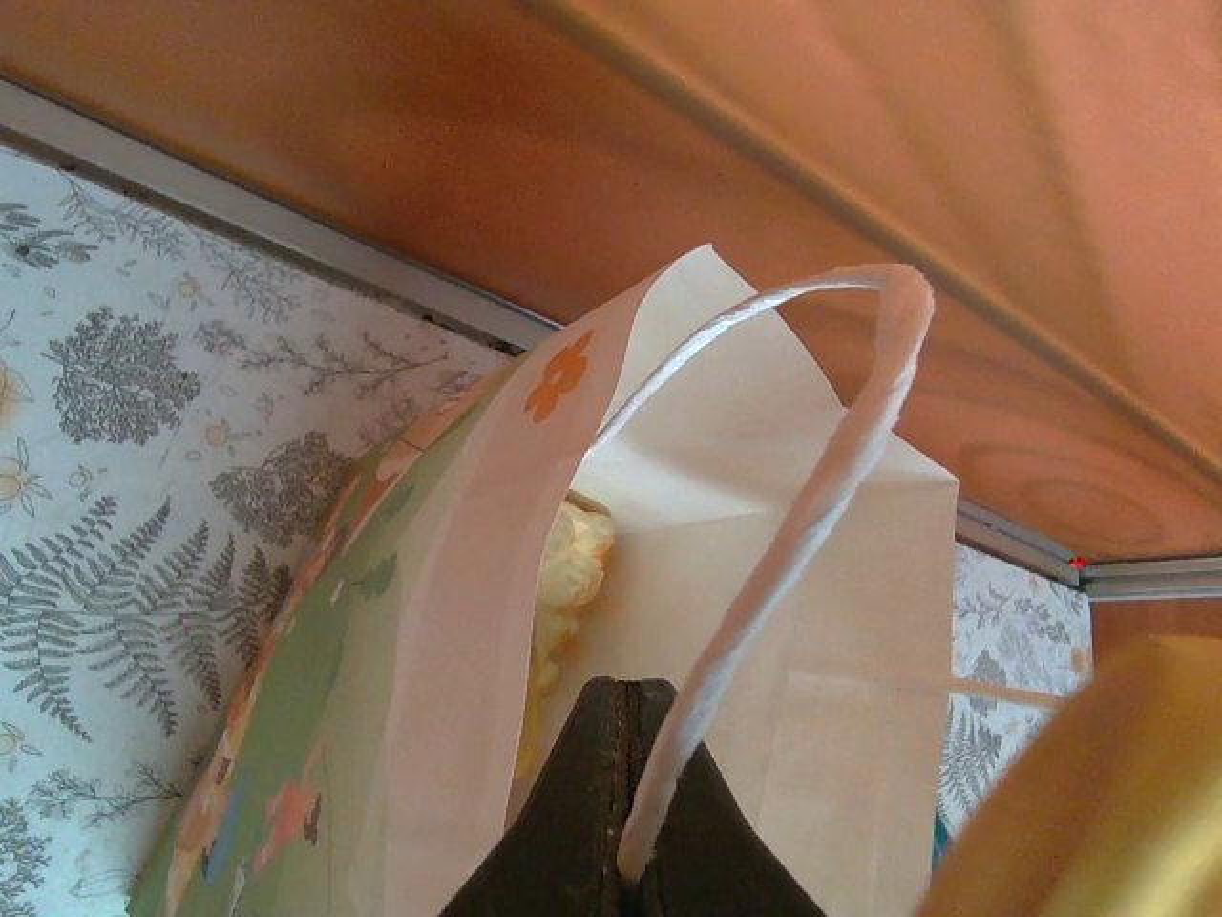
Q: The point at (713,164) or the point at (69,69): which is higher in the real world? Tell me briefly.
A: Of the point at (713,164) and the point at (69,69), the point at (713,164) is higher.
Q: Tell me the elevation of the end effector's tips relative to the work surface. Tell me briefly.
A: The fingertips are 30.0 cm off the work surface.
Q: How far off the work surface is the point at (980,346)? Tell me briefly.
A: Measured up from the work surface, the point at (980,346) is at 15.4 cm.
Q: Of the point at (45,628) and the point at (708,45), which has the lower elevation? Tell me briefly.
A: Of the point at (45,628) and the point at (708,45), the point at (45,628) is lower.
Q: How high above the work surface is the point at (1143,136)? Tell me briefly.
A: Relative to the work surface, the height of the point at (1143,136) is 29.1 cm.
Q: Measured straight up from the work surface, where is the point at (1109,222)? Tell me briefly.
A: The point at (1109,222) is 25.9 cm above the work surface.
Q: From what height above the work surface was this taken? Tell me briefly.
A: The lens's height over the work surface is 38.1 cm.
